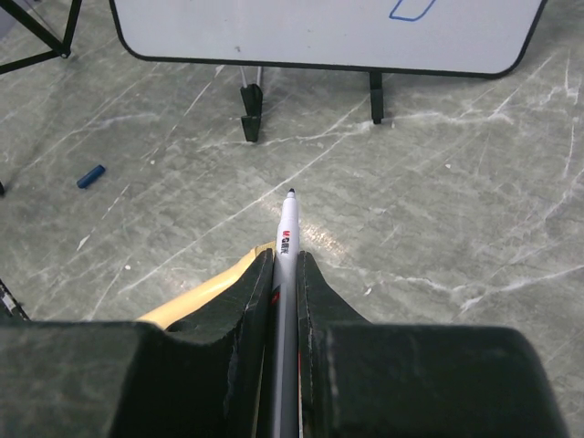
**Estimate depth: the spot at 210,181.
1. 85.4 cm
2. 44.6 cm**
2

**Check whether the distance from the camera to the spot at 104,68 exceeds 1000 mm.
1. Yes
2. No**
2

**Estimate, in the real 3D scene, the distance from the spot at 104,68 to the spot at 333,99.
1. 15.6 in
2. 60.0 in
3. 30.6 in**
1

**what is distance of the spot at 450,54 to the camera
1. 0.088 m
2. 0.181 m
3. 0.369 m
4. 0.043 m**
3

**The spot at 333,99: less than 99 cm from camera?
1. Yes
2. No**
1

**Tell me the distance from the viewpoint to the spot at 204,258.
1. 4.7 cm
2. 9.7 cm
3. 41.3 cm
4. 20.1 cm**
3

